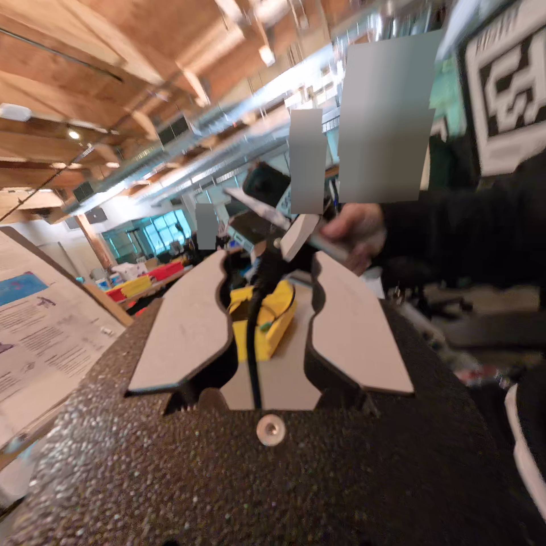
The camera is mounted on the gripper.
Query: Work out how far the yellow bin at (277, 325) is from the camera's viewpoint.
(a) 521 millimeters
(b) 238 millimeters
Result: (a)
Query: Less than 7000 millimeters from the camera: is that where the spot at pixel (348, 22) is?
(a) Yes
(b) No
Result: (a)
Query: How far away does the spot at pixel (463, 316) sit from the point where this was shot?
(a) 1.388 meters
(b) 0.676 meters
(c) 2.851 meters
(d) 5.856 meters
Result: (a)
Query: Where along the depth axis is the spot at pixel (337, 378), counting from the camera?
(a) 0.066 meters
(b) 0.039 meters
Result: (a)
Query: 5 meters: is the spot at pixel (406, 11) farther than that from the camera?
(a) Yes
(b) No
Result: (b)
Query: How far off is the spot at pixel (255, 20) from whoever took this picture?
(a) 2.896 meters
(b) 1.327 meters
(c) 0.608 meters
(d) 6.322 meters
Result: (a)
